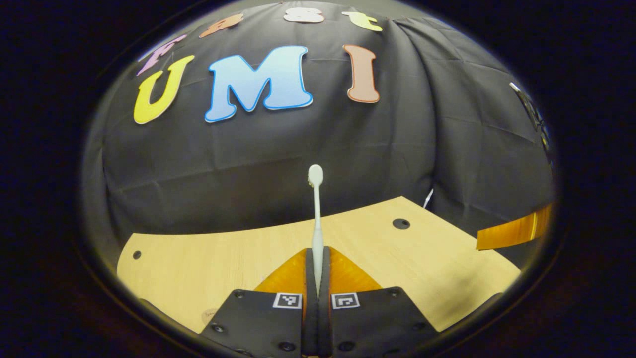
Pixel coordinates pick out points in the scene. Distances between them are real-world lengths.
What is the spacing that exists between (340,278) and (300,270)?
28mm

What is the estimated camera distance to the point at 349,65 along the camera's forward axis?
0.51 meters

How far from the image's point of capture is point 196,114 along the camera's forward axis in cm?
43.4

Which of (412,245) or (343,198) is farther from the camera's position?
(343,198)

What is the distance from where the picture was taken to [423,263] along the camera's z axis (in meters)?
0.28

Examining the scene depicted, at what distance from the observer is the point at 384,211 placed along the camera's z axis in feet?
1.80

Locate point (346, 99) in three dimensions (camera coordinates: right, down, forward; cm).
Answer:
(11.8, -38.7, 57.2)

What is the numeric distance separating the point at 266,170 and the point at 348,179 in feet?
1.17

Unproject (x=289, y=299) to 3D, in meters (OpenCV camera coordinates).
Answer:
(-0.014, 0.068, 0.058)

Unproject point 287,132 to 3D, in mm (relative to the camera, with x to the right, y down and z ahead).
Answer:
(-115, -211, 570)

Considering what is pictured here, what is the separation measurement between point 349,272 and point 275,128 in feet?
1.91

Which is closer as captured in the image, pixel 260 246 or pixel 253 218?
pixel 260 246

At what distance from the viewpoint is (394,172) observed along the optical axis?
0.73 meters

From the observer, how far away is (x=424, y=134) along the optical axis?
27.07 inches

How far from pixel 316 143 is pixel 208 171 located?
46.0 centimetres

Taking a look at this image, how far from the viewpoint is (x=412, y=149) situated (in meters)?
0.71

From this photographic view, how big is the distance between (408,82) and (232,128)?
0.89 metres

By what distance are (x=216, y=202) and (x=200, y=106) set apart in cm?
46.6

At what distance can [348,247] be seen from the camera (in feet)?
1.25

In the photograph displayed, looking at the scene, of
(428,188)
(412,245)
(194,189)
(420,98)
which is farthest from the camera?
(428,188)

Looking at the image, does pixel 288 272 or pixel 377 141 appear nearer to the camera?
pixel 288 272

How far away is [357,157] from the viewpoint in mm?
667

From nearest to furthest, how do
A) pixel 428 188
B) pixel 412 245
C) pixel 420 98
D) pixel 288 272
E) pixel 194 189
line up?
pixel 288 272, pixel 412 245, pixel 194 189, pixel 420 98, pixel 428 188
